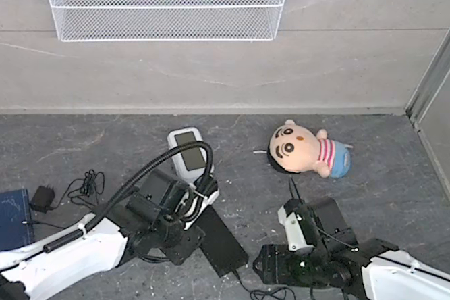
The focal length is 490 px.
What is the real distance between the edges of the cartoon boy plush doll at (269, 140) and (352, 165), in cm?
18.2
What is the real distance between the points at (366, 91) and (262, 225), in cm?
48.0
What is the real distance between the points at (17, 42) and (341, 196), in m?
0.80
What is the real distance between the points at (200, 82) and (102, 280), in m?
0.54
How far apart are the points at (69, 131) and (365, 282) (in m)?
0.78
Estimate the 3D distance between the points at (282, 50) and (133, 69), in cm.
34.9
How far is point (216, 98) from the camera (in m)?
1.24
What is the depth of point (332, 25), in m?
1.08
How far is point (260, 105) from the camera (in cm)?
125.0
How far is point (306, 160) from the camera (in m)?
1.06
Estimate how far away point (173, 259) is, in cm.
80.2
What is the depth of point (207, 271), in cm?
96.5
